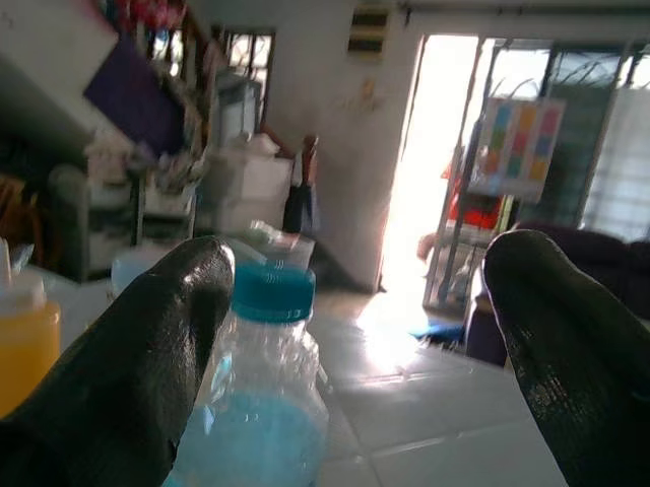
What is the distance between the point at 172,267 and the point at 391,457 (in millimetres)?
340

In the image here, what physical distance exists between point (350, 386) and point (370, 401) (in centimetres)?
3.4

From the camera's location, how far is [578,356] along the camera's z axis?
0.226 ft

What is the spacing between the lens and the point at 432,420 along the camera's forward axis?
16.63 inches

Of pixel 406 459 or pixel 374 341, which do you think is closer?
pixel 406 459

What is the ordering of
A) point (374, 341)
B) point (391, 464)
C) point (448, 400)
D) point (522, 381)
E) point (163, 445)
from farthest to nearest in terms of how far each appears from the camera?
1. point (374, 341)
2. point (448, 400)
3. point (391, 464)
4. point (522, 381)
5. point (163, 445)

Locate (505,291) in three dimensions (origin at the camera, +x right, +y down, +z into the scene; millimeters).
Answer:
(40, 12, 91)

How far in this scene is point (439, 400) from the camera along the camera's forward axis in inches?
18.32

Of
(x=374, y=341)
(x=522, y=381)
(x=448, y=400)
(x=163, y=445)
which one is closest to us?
(x=163, y=445)

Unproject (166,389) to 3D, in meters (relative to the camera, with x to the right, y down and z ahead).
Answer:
(-0.024, 0.023, 0.063)

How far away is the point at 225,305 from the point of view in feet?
0.30

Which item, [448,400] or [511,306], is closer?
[511,306]

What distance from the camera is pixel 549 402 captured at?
75 millimetres

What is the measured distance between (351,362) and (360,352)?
0.04 metres

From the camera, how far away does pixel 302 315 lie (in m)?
0.15

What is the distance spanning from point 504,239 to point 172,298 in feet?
0.24

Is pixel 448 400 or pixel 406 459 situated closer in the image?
pixel 406 459

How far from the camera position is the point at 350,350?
56.7cm

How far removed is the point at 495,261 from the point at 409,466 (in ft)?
1.02

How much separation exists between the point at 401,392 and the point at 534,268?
1.406 feet

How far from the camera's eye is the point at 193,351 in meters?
0.07

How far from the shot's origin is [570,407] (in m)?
0.07

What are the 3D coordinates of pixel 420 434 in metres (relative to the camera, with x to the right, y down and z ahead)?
(0.093, 0.189, 0.395)
